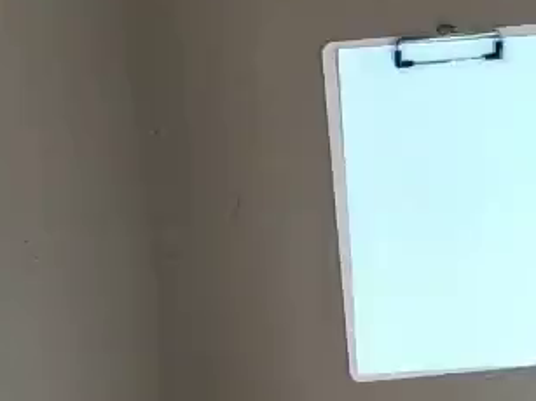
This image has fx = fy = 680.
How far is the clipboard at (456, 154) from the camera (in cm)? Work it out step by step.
True size: about 31.4 cm
Opposite edges: (446, 28), (475, 370)
Size in pixels = sqrt((475 - 446)^2 + (370 - 28)^2) = 343 px
Depth = focal length * true size / size in pixels = 680 * 31.4 / 343 = 62.3 cm
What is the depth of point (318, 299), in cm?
62.0
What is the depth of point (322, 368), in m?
0.62
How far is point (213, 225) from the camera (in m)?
0.62
